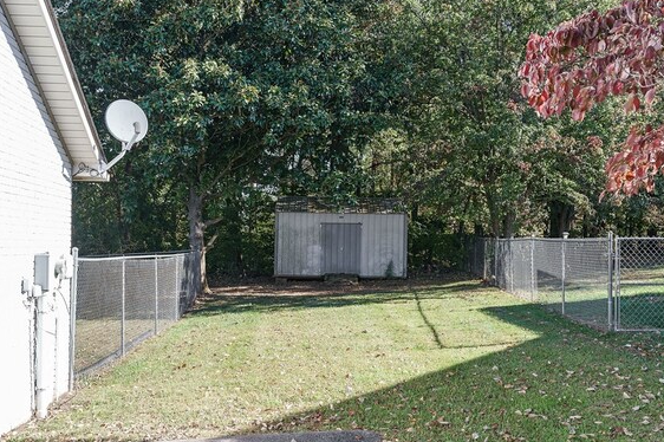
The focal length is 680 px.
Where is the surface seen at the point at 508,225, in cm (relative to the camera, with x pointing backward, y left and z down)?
(-2078, -543, 13)

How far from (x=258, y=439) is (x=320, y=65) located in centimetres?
1291

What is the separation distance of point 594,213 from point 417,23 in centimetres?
1019

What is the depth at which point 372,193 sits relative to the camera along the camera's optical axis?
24756 mm

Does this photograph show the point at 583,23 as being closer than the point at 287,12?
Yes

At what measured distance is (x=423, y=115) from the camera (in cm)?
2028

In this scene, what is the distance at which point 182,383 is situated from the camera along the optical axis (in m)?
7.74

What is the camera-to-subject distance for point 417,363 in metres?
8.48

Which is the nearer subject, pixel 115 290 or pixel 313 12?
pixel 115 290

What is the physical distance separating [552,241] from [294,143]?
7.59m

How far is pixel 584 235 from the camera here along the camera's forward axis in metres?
30.7

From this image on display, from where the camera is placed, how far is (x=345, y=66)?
1701 cm

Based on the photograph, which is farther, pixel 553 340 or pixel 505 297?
pixel 505 297

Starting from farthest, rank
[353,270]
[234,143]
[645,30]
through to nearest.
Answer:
[353,270]
[234,143]
[645,30]

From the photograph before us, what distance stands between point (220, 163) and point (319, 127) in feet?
11.2

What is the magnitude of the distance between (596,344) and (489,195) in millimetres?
11680

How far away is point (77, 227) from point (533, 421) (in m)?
18.8

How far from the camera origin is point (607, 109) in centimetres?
1786

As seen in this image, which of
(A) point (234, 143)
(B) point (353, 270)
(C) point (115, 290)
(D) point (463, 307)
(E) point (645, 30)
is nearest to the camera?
(E) point (645, 30)

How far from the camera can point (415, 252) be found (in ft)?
84.2

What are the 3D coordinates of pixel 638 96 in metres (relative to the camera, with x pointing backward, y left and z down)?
(-3.84, -1.74, -0.71)

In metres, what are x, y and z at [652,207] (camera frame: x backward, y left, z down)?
(-26.19, -12.46, -0.53)

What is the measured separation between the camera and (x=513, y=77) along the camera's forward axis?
18.0 m
